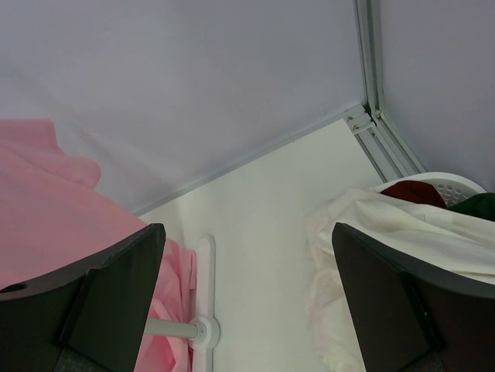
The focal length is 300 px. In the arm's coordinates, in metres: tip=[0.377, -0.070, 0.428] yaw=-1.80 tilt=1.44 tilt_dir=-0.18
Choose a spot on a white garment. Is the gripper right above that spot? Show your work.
White garment: pixel (456, 242)
Spot straight below the gripper: (338, 317)
Offset right in the picture ≈ 0.146 m
Offset up in the picture ≈ 0.066 m
Picture right, in the arm's axes = (cos(yaw), sin(yaw)) = (cos(-1.80), sin(-1.80)) = (-0.227, -0.974)
Picture up, in the arm's axes = (-sin(yaw), cos(yaw)) = (0.974, -0.227)
Move = offset right × picture right + offset up × picture up = 0.146 × (-0.227, -0.974) + 0.066 × (0.974, -0.227) = (0.031, -0.157) m
Target = tip + move = (0.377, -0.070) + (0.031, -0.157) = (0.408, -0.227) m
Length of the move = √(0.031² + (-0.157)²) = 0.160 m
Lined up (within 0.02 m)? 0.160 ≥ 0.02, so no
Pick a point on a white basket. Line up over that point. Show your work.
White basket: pixel (456, 189)
Spot straight below the gripper: (338, 317)
Offset right in the picture ≈ 0.191 m
Offset up in the picture ≈ 0.173 m
Picture right, in the arm's axes = (cos(yaw), sin(yaw)) = (cos(-1.80), sin(-1.80)) = (-0.227, -0.974)
Picture up, in the arm's axes = (-sin(yaw), cos(yaw)) = (0.974, -0.227)
Move = offset right × picture right + offset up × picture up = 0.191 × (-0.227, -0.974) + 0.173 × (0.974, -0.227) = (0.125, -0.225) m
Target = tip + move = (0.377, -0.070) + (0.125, -0.225) = (0.502, -0.295) m
Length of the move = √(0.125² + (-0.225)²) = 0.257 m
Already lined up (within 0.02 m)? 0.257 ≥ 0.02, so no
